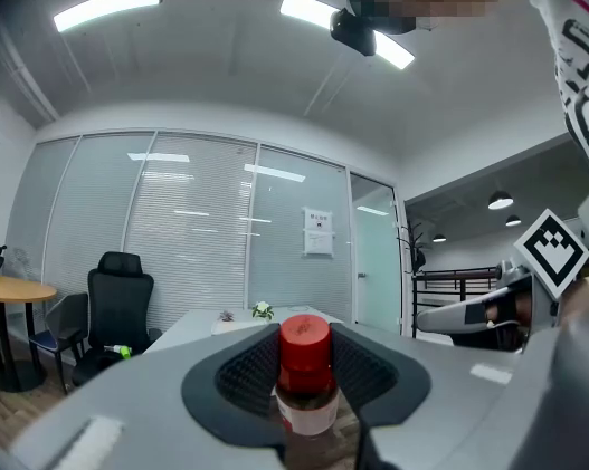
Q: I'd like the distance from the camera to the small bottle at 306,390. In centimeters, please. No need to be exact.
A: 8 cm
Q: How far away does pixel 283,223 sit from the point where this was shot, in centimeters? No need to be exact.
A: 160 cm
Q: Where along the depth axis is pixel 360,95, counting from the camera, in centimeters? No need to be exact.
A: 198 cm
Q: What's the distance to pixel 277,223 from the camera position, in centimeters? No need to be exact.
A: 158 cm
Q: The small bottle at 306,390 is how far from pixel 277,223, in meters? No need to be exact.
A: 1.52 m
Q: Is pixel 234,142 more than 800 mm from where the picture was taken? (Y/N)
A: Y
